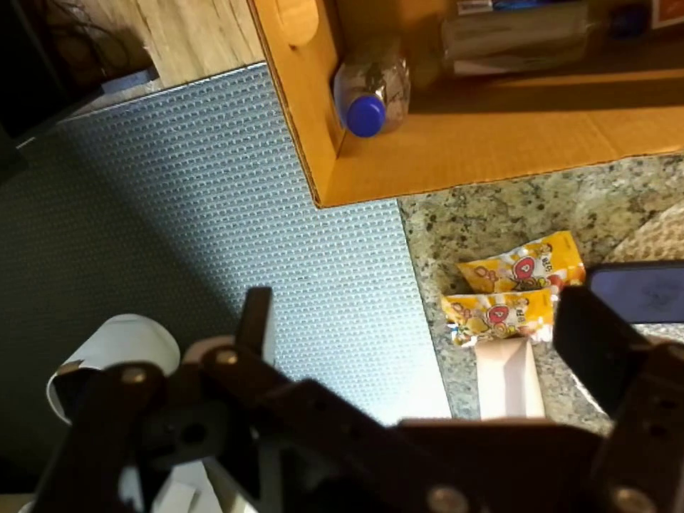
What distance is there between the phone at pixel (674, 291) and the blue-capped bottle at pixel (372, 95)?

About 36.1 cm

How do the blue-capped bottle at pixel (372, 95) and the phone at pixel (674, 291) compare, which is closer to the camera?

The blue-capped bottle

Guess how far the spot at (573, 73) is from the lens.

About 48.9 cm

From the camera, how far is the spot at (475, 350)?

About 60.7 cm

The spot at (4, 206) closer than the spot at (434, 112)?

No

